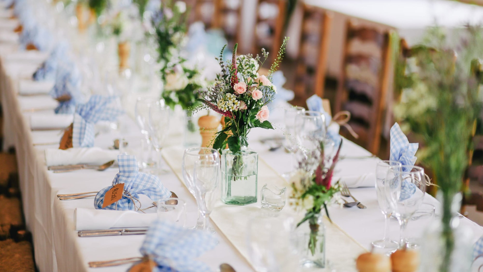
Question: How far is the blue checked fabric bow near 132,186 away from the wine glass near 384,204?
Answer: 0.56 m

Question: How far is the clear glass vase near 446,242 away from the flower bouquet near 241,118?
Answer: 0.64 m

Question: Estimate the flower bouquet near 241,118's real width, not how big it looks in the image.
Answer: 0.17 m

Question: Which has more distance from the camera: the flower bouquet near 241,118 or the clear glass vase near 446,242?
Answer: the flower bouquet

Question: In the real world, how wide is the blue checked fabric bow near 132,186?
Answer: 0.15 m

